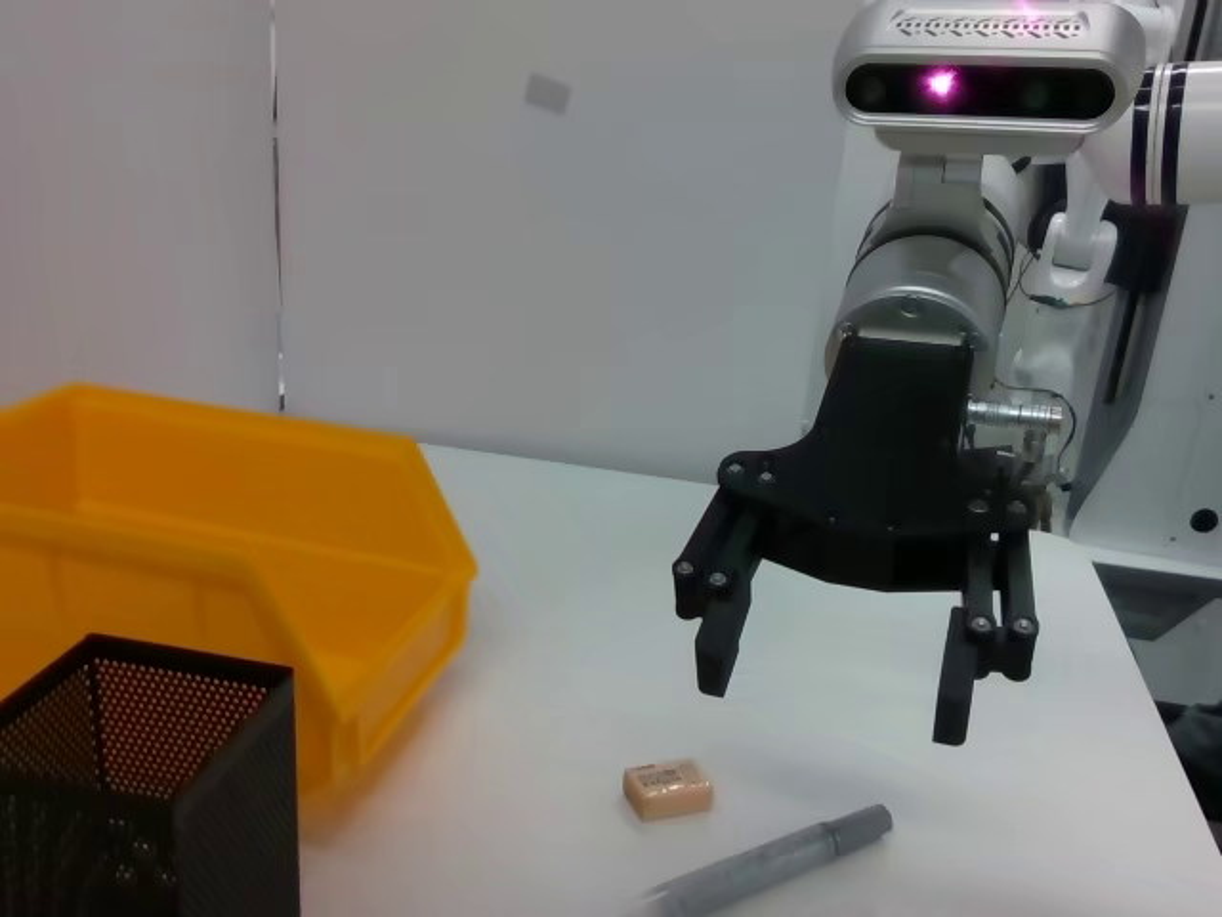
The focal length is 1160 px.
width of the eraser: 2.3 centimetres.
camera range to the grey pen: 44.6 centimetres.
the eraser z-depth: 48.2 centimetres.
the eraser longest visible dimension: 3.6 centimetres.
